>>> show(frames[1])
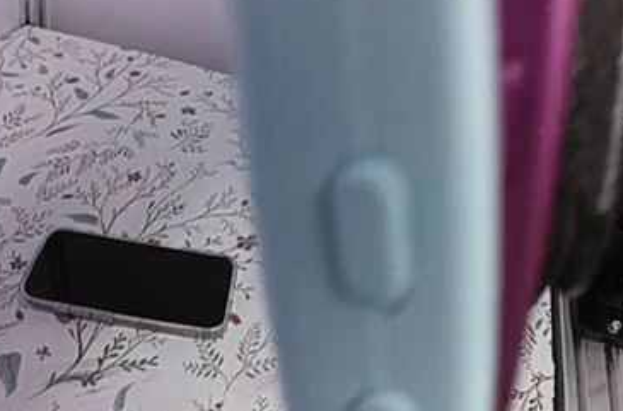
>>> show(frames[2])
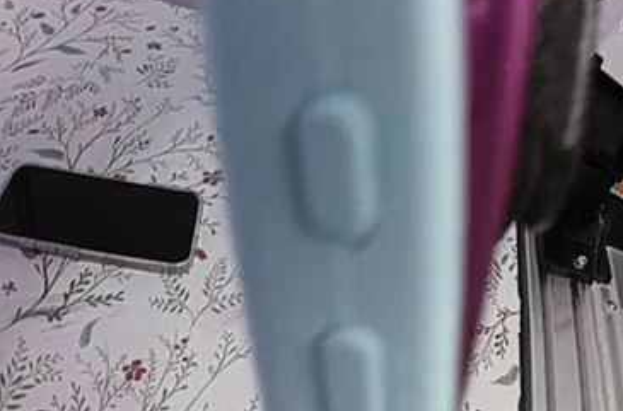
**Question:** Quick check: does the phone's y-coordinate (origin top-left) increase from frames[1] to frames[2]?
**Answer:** no

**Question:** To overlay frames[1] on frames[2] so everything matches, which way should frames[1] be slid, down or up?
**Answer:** up

